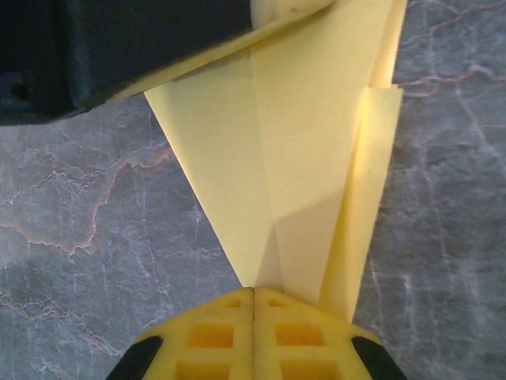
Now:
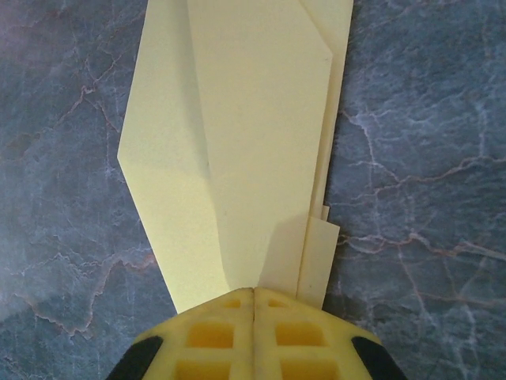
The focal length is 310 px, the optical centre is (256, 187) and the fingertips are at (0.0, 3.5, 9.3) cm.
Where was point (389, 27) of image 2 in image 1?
out of view
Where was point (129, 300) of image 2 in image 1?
[139, 203]
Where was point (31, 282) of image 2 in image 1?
[21, 208]
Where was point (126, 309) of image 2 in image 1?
[135, 213]
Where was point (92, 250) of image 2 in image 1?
[93, 160]
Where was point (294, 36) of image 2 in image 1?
out of view
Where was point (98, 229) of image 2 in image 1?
[100, 136]
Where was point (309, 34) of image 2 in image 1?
out of view
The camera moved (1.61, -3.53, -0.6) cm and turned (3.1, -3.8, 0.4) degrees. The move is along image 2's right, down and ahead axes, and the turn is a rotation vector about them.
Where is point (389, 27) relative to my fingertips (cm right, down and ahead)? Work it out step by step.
In image 1: out of view, so can't triangulate
Estimated depth ≈ 8.0 cm
Right of the camera = (x − centre x) × depth / focal length = (389 − 256) × 8.0 / 310 = 3.4 cm
Down from the camera = (y − centre y) × depth / focal length = (27 − 187) × 8.0 / 310 = -4.1 cm
Offset = (right, down, depth) − fingertips = (3.4, -4.1, 8.0) − (0.0, 3.5, 9.3) = (3.4, -7.6, -1.3) cm
Between the fingers? no
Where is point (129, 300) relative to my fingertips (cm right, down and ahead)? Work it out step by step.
In image 1: (139, 203)
Lens distortion: small
Without the rotation = (139, 203) rotated by (-3.1, 3.8, -0.4) degrees = (162, 220)
Disparity in y = 220 − 300 = -80 px
Pixels from centre = 220 − 187 = 33 px
Depth = (focal length × move down − pixels from centre × move ahead) / disparity = (310 × (-3.53) − 33 × (-0.6)) / (-80) = (-1094.3 − (-19.8)) / (-80) = -1074.5 / (-80) = 13.4 cm
Right of the camera = (x − centre x) × depth / focal length = (129 − 256) × 13.4 / 310 = -5.5 cm
Down from the camera = (y − centre y) × depth / focal length = (300 − 187) × 13.4 / 310 = 4.9 cm
Offset = (right, down, depth) − fingertips = (-5.5, 4.9, 13.4) − (0.0, 3.5, 9.3) = (-5.5, 1.4, 4.1) cm
Between the fingers? no
